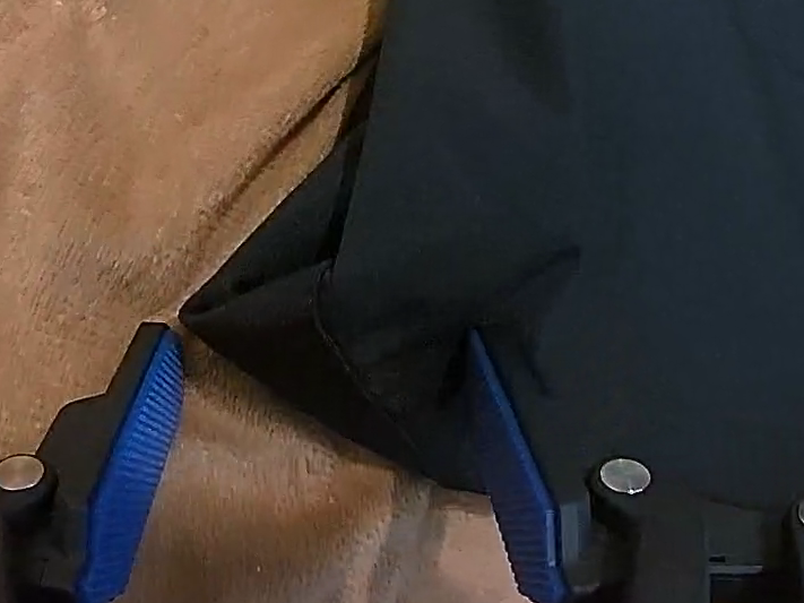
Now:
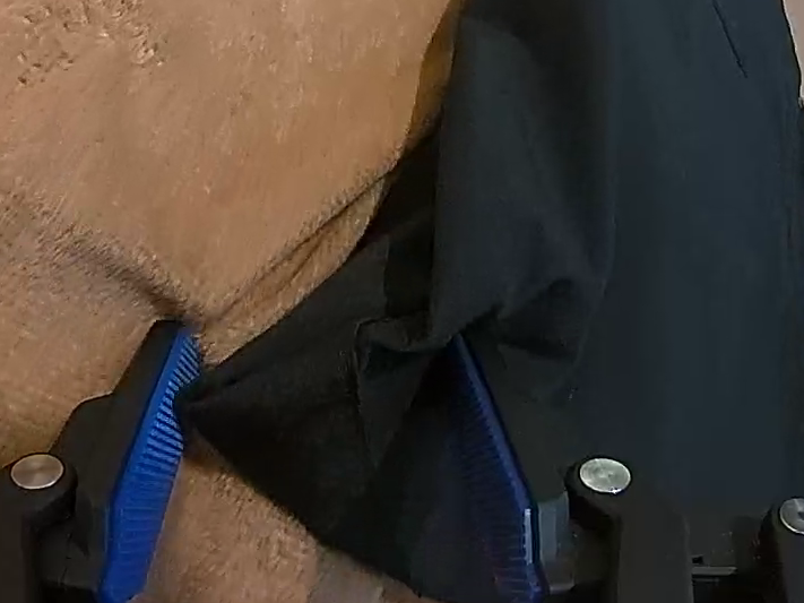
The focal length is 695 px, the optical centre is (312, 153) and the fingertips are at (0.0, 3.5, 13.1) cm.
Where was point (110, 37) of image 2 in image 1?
[64, 4]
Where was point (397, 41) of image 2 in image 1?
out of view
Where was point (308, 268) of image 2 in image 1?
[289, 167]
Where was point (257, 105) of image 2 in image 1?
[213, 36]
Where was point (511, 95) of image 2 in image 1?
out of view
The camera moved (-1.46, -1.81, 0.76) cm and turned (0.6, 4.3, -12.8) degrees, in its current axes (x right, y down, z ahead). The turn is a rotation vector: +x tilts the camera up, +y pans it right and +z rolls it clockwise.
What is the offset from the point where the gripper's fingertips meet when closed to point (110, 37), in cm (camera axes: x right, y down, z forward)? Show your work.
Same point in image 1: (64, 4)
Lens distortion: too large to triangulate
Depth by eye ~ 11.1 cm
Right of the camera ~ -3.4 cm
Down from the camera ~ -1.9 cm
From the fingertips = (right, down, depth) - fingertips = (-3.4, -1.9, 11.1) - (0.0, 3.5, 13.1) = (-3.4, -5.4, -2.0) cm
Between the fingers? no
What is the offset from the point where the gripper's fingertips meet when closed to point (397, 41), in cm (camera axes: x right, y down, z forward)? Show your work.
Same point in image 1: out of view, so can't triangulate
Depth by eye ~ 15.7 cm
Right of the camera = (x - centre x) * depth / focal length = (397 - 312) * 15.7 / 695 = 1.9 cm
Down from the camera = (y - centre y) * depth / focal length = (41 - 153) * 15.7 / 695 = -2.5 cm
From the fingertips = (right, down, depth) - fingertips = (1.9, -2.5, 15.7) - (0.0, 3.5, 13.1) = (1.9, -6.0, 2.6) cm
Between the fingers? no
